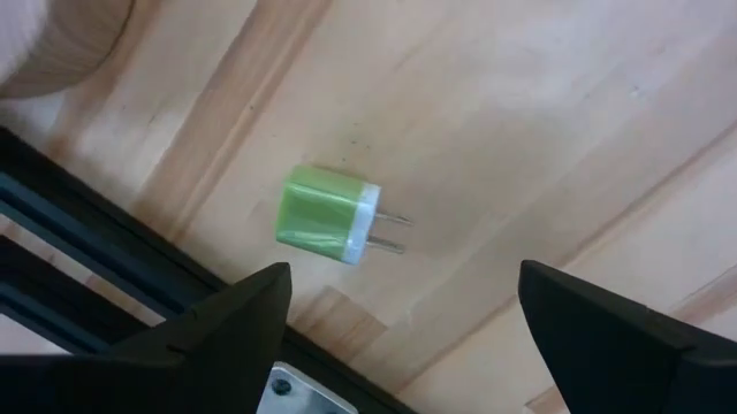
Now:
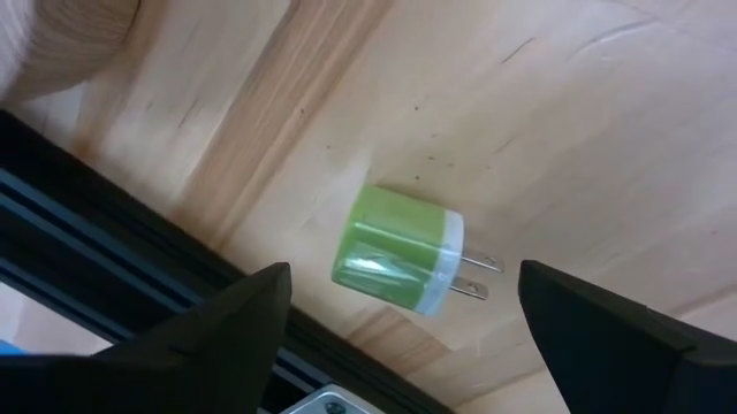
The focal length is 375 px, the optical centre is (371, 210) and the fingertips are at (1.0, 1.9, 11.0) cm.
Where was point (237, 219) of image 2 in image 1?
[195, 207]
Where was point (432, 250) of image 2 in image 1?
[352, 203]
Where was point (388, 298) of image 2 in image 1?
[319, 248]
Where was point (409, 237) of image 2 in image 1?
[333, 194]
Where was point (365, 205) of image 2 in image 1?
[299, 172]
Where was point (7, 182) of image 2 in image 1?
out of view
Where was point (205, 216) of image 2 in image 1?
[165, 207]
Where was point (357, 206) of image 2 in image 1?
[293, 174]
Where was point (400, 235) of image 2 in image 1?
[326, 192]
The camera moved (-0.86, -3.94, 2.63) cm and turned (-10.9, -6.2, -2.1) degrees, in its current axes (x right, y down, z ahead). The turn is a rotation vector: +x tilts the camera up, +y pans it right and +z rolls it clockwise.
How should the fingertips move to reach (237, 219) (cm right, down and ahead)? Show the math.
In image 1: (195, 207)
Lens distortion: small
With the camera's turn undone = (195, 207) rotated by (10.9, 6.2, 2.1) degrees = (241, 131)
Shift in y = 131 - 219 = -88 px
Pixels from centre = 131 - 210 = -79 px
Depth = (focal length * move down - pixels from centre * move ahead) / shift = (375 * (-3.94) - (-79) * 2.63) / (-88) = (-1477.5 - (-207.77)) / (-88) = -1269.73 / (-88) = 14.4 cm
Right of the camera = (x - centre x) * depth / focal length = (237 - 371) * 14.4 / 375 = -5.1 cm
Down from the camera = (y - centre y) * depth / focal length = (219 - 210) * 14.4 / 375 = 0.3 cm
Offset = (right, down, depth) - fingertips = (-5.1, 0.3, 14.4) - (1.0, 1.9, 11.0) = (-6.1, -1.6, 3.4) cm
If I closed now, would that point be between the fingertips? no
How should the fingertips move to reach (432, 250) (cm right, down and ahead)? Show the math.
In image 1: (352, 203)
Lens distortion: small
With the camera's turn undone = (352, 203) rotated by (10.9, 6.2, 2.1) degrees = (394, 130)
Shift in y = 130 - 250 = -120 px
Pixels from centre = 130 - 210 = -80 px
Depth = (focal length * move down - pixels from centre * move ahead) / shift = (375 * (-3.94) - (-80) * 2.63) / (-120) = (-1477.5 - (-210.4)) / (-120) = -1267.1 / (-120) = 10.6 cm
Right of the camera = (x - centre x) * depth / focal length = (432 - 371) * 10.6 / 375 = 1.7 cm
Down from the camera = (y - centre y) * depth / focal length = (250 - 210) * 10.6 / 375 = 1.1 cm
Offset = (right, down, depth) - fingertips = (1.7, 1.1, 10.6) - (1.0, 1.9, 11.0) = (0.7, -0.8, -0.4) cm
If I closed now, would that point be between the fingertips? yes
